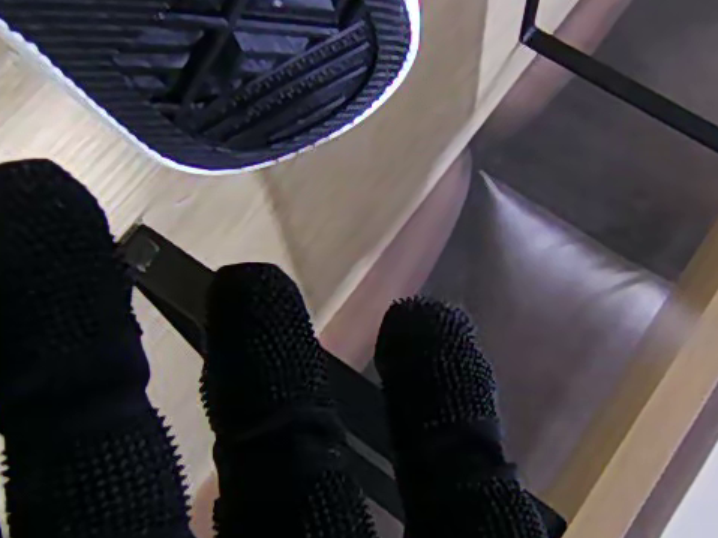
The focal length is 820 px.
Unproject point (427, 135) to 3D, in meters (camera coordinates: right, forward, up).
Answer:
(0.036, 0.448, 0.071)

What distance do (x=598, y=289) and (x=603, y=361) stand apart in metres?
0.04

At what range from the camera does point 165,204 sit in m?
0.26

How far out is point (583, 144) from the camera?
0.52 meters

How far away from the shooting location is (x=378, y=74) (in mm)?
166

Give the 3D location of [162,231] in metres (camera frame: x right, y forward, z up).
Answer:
(-0.065, 0.267, 0.012)

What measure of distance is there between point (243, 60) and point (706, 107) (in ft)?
1.45

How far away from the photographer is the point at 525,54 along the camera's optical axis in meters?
0.52

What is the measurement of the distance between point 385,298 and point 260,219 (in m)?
0.17

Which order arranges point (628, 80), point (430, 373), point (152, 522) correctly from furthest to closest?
point (628, 80)
point (430, 373)
point (152, 522)

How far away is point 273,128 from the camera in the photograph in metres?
0.16

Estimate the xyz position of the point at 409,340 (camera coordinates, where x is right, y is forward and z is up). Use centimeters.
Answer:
(0.7, 11.7, -1.0)

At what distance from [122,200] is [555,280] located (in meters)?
0.31

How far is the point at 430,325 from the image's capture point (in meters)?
0.12

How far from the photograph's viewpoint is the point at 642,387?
236 millimetres

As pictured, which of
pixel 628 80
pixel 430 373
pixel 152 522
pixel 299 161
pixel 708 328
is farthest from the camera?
pixel 628 80

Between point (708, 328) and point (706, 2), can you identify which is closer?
point (708, 328)

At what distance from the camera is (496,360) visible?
0.47 meters

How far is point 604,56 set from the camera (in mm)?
533

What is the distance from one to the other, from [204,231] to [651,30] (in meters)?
0.37

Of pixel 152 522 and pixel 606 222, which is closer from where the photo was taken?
pixel 152 522

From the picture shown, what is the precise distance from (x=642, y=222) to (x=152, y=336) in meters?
0.31

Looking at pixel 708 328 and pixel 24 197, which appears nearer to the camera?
pixel 24 197
